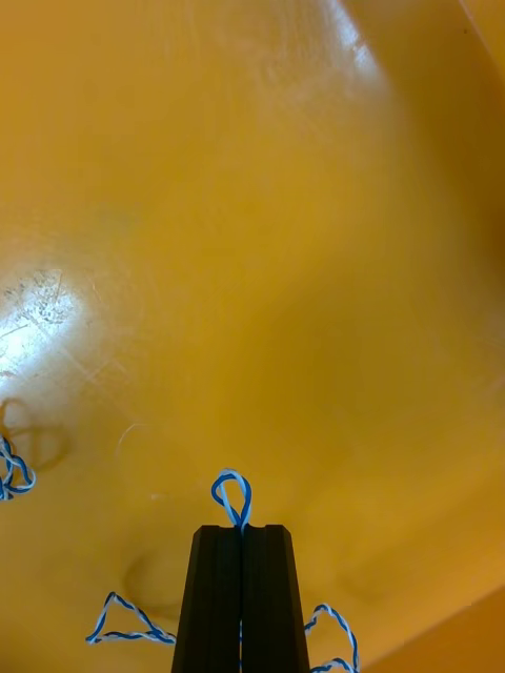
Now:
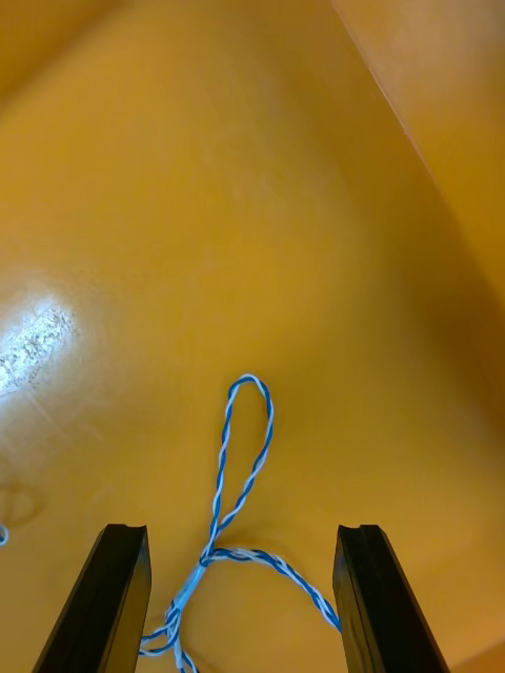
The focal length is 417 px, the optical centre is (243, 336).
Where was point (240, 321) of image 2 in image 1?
[264, 227]
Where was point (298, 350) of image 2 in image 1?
[330, 256]
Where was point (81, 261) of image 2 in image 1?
[83, 171]
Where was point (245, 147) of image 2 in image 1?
[258, 19]
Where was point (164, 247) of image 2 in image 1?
[174, 148]
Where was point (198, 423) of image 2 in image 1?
[226, 345]
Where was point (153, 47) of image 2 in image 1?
out of view
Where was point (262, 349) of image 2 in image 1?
[291, 257]
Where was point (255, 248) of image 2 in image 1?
[276, 141]
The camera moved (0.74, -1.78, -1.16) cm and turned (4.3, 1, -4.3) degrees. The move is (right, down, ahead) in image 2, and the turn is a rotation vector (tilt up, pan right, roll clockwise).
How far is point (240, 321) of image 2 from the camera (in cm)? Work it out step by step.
Match in image 1: (264, 227)
Lens distortion: small
Corrected for the turn = (264, 227) rotated by (-4.3, -1, 4.3) degrees = (263, 261)
Parallax in y = 261 - 321 = -60 px
Pixels from centre = 261 - 336 = -75 px
Depth = (focal length × move down - pixels from centre × move ahead) / parallax = (417 × (-1.78) - (-75) × (-1.16)) / (-60) = (-742.26 - 87) / (-60) = -829.26 / (-60) = 13.8 cm
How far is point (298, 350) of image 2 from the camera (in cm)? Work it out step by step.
Match in image 1: (330, 256)
Lens distortion: small
Corrected for the turn = (330, 256) rotated by (-4.3, -1, 4.3) degrees = (326, 295)
Parallax in y = 295 - 350 = -55 px
Pixels from centre = 295 - 336 = -41 px
Depth = (focal length × move down - pixels from centre × move ahead) / parallax = (417 × (-1.78) - (-41) × (-1.16)) / (-55) = (-742.26 - 47.56) / (-55) = -789.82 / (-55) = 14.4 cm
